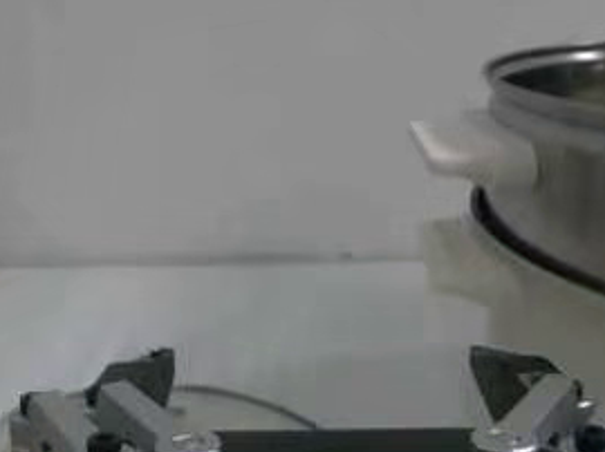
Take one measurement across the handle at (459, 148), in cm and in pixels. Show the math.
Real span ≈ 4.9 cm
Endpoints: (420, 148), (532, 148)
Span in the image = 532 − 420 = 112 px
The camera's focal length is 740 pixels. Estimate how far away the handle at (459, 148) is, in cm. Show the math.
Depth = focal length × real span ÷ span in the image = 740 × 4.9 ÷ 112 = 32.4 cm
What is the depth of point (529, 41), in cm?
64.7
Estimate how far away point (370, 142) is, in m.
0.677
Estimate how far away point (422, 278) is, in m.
0.664
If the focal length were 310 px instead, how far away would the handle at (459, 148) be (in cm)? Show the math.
Depth = focal length × real span ÷ span in the image = 310 × 4.9 ÷ 112 = 13.6 cm
